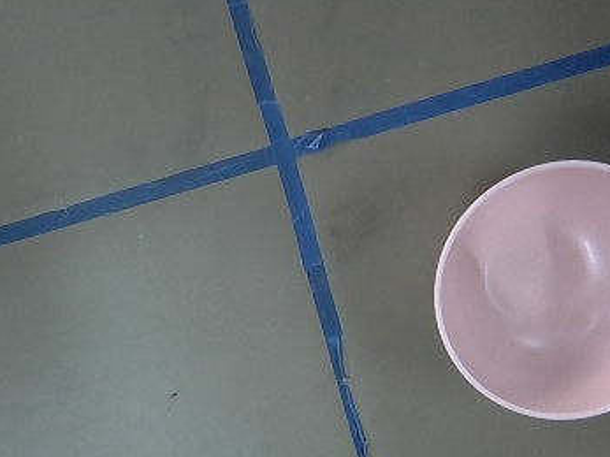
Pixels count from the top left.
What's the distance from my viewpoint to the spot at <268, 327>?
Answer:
429 millimeters.
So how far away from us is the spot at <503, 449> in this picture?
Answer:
436 millimeters.
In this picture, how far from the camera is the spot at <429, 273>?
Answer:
426 millimeters.
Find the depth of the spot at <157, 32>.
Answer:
412 millimeters.
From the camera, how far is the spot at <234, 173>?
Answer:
420 millimeters.
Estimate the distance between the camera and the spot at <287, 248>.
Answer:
424 millimeters.
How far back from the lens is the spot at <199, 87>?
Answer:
415 millimeters.
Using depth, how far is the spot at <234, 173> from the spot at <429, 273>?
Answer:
113 millimeters.
